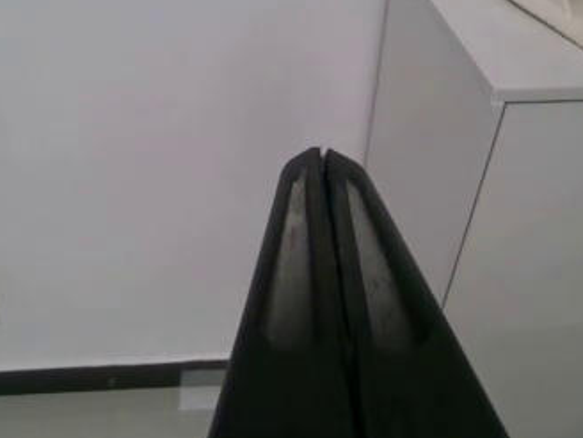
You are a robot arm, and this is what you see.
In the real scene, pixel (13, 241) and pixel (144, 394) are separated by 339 millimetres, point to point.
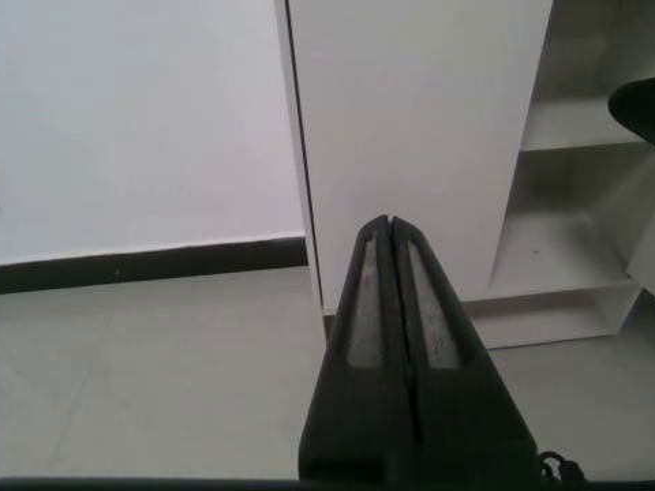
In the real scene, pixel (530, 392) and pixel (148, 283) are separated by 646 millimetres, point to point.
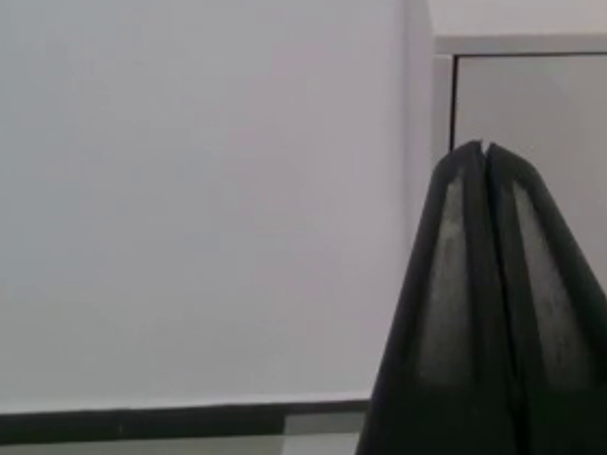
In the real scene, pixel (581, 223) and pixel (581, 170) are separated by 35 millimetres, point to point.
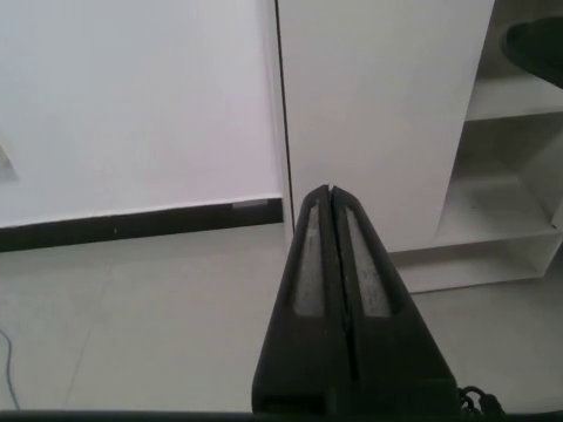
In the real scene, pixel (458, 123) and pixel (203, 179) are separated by 470 millimetres, point to point.
